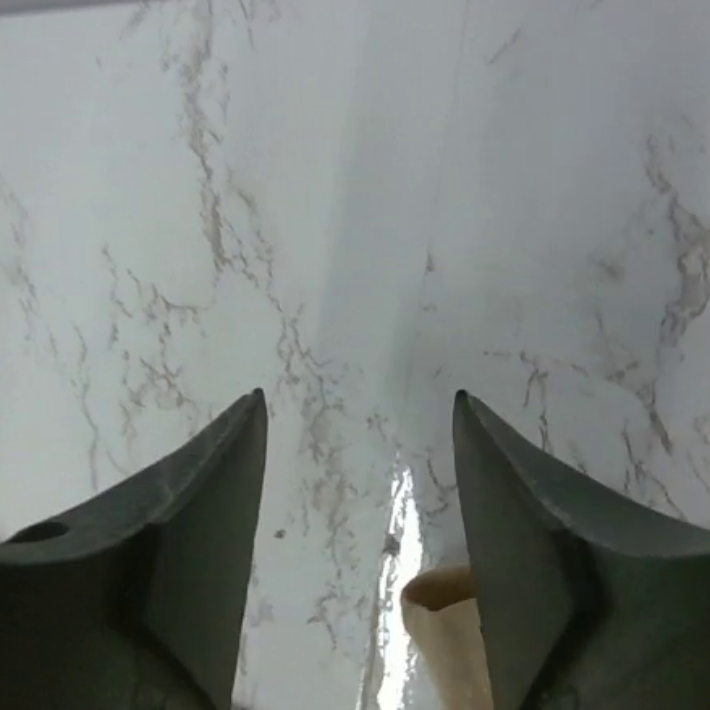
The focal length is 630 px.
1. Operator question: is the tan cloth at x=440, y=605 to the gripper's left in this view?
No.
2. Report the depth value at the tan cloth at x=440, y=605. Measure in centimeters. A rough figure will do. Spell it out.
Seventeen centimetres.
